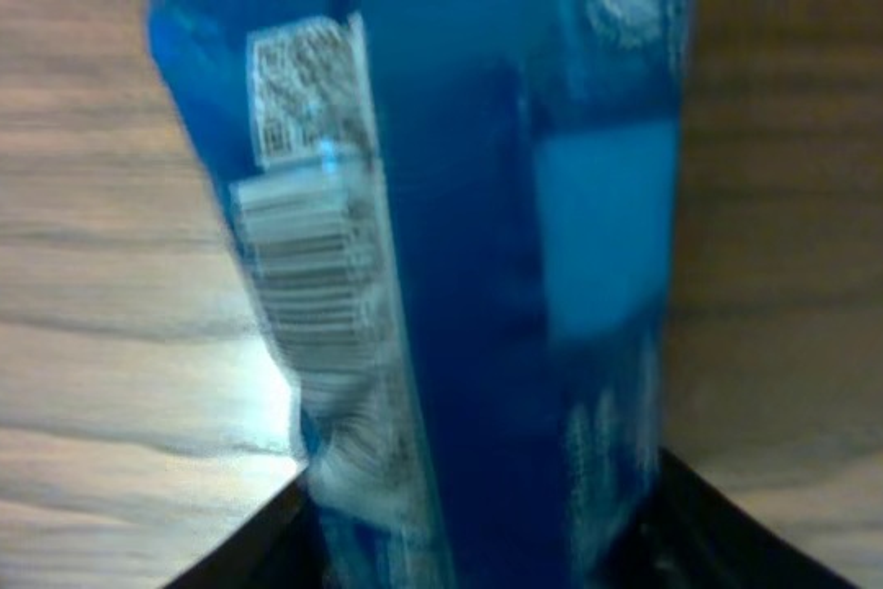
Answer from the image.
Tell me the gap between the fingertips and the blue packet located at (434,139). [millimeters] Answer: It's 66 millimeters.
